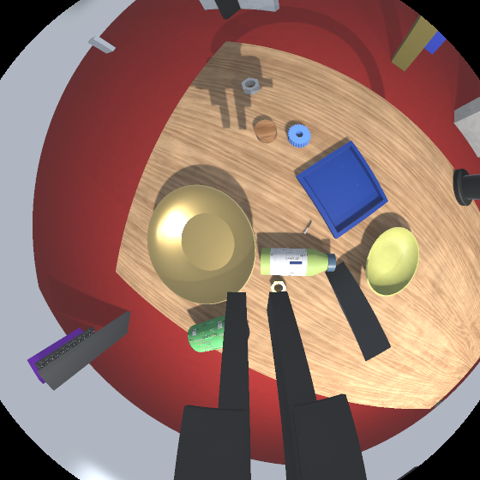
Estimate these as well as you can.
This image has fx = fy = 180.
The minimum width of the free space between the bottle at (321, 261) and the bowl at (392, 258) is 6.0 cm.
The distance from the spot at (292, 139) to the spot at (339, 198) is 12.8 cm.
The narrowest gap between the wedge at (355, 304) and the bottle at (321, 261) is 1.4 cm.
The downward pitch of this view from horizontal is 73°.
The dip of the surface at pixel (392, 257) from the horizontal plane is 0°.
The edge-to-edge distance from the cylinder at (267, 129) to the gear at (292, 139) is 1.9 cm.
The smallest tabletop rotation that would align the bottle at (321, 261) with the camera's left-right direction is 2°.
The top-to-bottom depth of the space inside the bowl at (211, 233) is 5.2 cm.
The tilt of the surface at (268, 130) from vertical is 90°.
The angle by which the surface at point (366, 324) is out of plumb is 31°.
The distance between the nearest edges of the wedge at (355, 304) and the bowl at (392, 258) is 2.1 cm.
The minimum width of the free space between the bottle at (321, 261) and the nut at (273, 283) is 1.8 cm.
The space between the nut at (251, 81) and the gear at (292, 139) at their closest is 11.0 cm.
